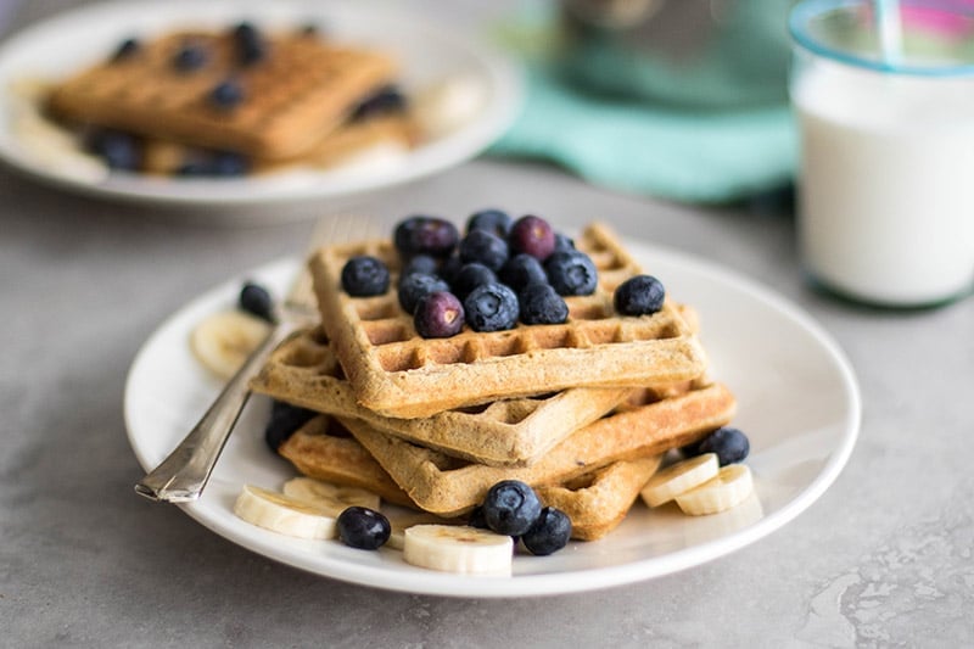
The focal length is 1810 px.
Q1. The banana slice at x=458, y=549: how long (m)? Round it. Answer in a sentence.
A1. End to end, the banana slice at x=458, y=549 spans about 0.03 metres.

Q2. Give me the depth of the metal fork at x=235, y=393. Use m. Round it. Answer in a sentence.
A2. The metal fork at x=235, y=393 has a depth from the camera of 0.56 metres.

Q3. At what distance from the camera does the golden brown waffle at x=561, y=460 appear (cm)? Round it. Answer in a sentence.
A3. The golden brown waffle at x=561, y=460 appears at a camera distance of 52 centimetres.

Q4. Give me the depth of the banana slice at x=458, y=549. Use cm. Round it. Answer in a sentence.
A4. The distance between the lens and the banana slice at x=458, y=549 is 49 centimetres.

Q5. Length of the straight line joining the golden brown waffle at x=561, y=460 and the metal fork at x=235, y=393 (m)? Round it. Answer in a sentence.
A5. Taking depth into account, the golden brown waffle at x=561, y=460 and the metal fork at x=235, y=393 are 0.11 metres apart.

